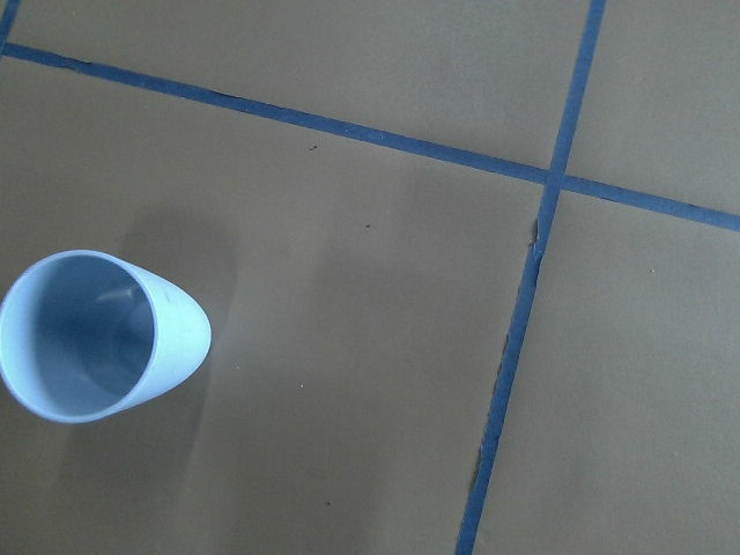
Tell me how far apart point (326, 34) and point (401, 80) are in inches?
2.43

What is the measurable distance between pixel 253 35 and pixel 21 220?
20.2 centimetres

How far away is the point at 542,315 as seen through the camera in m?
0.335

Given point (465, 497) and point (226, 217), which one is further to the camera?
point (226, 217)

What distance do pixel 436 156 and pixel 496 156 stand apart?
0.039 meters

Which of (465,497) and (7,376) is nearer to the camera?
(7,376)

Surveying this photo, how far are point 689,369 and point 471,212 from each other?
0.165 meters

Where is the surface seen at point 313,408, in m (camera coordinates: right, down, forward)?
(-0.036, 0.084, 0.336)

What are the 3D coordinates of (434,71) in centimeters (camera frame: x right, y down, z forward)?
(4.2, -13.7, 35.8)

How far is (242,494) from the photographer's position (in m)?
0.332

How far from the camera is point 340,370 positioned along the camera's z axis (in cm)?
33.8

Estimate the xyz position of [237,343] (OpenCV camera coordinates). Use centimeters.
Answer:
(-8.6, 4.4, 34.3)

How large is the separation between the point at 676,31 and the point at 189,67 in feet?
1.079

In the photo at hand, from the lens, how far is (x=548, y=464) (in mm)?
325

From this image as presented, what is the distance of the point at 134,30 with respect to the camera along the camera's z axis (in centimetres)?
37.4

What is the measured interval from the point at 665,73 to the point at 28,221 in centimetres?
43.5

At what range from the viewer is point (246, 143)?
35.9 centimetres

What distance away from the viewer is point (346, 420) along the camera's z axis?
13.15 inches

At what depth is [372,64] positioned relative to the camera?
361 mm

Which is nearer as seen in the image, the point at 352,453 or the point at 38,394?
the point at 38,394

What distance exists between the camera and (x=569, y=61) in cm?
35.4
